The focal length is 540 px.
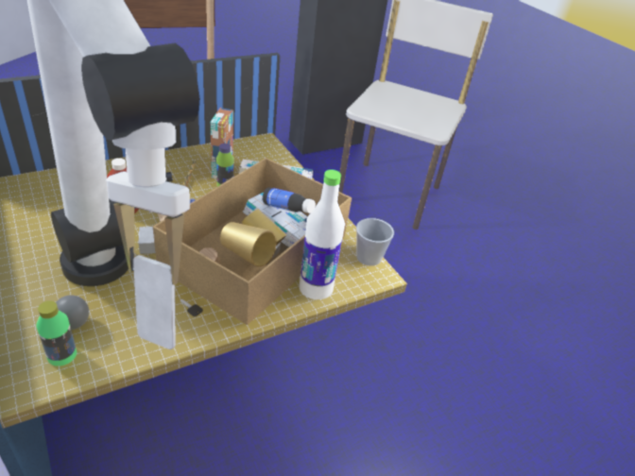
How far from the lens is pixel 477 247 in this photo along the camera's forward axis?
237.8cm

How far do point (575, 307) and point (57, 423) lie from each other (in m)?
1.889

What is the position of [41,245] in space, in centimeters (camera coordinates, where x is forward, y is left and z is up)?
(122.3, 62.7, -1.6)

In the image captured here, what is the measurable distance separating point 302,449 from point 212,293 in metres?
0.686

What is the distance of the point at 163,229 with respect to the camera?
1159 mm

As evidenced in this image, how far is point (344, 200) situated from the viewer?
1.299 metres

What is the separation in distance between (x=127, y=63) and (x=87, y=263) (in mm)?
589

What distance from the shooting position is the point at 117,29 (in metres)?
0.687

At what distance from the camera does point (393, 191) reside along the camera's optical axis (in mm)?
2654

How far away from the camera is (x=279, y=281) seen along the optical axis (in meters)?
1.147

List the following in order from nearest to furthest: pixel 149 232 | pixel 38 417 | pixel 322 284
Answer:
pixel 322 284 < pixel 149 232 < pixel 38 417

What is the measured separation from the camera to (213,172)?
148.8 centimetres

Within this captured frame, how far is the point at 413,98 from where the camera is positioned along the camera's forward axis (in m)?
2.411

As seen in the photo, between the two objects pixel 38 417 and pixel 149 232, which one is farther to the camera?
pixel 38 417

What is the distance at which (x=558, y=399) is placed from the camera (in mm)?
1798

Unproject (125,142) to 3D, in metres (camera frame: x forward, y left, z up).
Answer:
(0.720, 0.256, 0.128)

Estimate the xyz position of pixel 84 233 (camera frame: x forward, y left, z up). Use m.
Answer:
(1.072, 0.463, 0.008)

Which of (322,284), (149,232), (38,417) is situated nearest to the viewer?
(322,284)

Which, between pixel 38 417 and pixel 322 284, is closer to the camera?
pixel 322 284

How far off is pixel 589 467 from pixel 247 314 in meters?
1.213

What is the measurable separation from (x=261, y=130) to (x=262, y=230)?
0.664 metres

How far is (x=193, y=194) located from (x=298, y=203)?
359mm
